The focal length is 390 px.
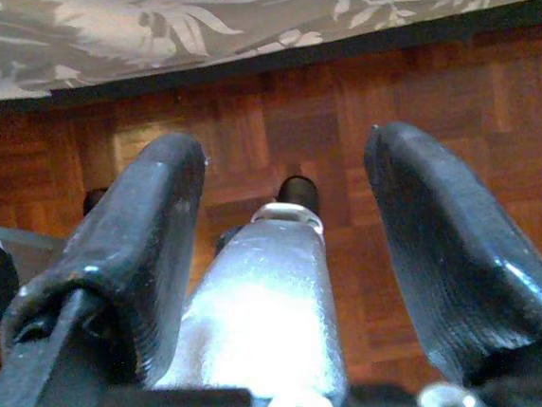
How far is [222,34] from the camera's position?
0.469 meters

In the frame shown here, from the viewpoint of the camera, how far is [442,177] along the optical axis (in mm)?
65

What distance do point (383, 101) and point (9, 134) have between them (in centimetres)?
67.7

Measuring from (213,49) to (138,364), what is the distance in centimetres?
50.6

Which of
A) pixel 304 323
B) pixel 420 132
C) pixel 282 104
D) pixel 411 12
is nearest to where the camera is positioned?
pixel 420 132

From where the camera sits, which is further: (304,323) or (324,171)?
(324,171)

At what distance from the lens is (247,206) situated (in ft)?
2.278

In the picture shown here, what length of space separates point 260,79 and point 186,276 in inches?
25.01

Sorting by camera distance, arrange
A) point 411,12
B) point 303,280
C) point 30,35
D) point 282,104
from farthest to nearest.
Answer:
point 282,104, point 411,12, point 30,35, point 303,280

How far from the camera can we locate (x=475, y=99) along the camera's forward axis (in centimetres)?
67.4

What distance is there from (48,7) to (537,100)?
0.772m

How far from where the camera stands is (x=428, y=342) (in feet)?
0.233

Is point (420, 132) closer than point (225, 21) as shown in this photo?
Yes

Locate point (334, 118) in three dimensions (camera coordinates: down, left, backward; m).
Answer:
(-0.154, -0.114, -0.674)

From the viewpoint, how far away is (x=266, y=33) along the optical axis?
1.594ft

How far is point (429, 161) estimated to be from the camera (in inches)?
2.72

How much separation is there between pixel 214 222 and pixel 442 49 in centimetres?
51.8

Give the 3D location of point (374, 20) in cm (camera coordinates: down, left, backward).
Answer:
(-25.3, -14.3, -50.9)

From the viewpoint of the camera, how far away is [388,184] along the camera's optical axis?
85 mm

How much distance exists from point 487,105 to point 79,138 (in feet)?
2.454

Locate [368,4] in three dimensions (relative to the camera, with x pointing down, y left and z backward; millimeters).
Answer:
(-247, -120, -456)

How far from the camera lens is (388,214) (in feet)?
0.286
